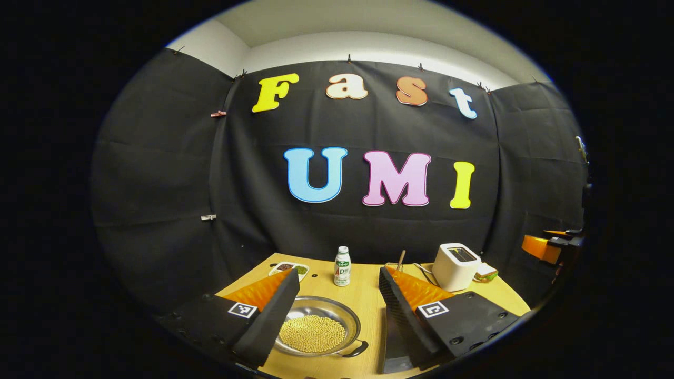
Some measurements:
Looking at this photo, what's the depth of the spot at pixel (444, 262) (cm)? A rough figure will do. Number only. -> 51
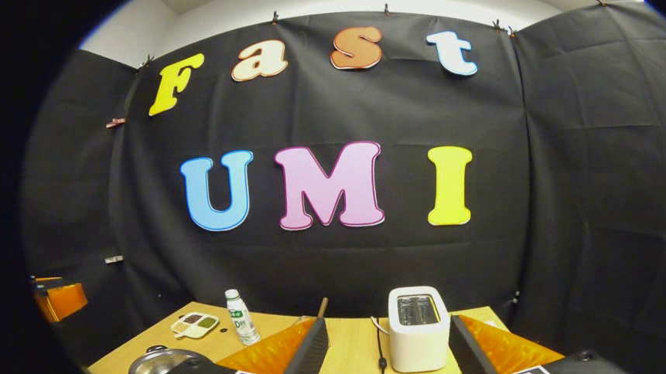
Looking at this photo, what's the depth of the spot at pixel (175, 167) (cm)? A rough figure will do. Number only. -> 88
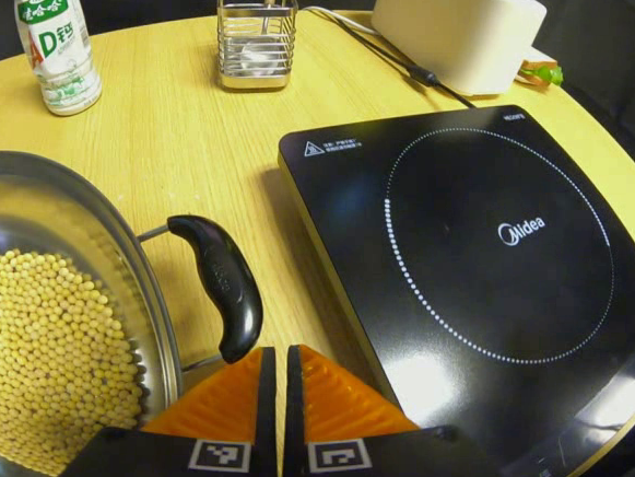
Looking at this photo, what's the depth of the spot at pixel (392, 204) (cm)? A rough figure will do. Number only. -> 20
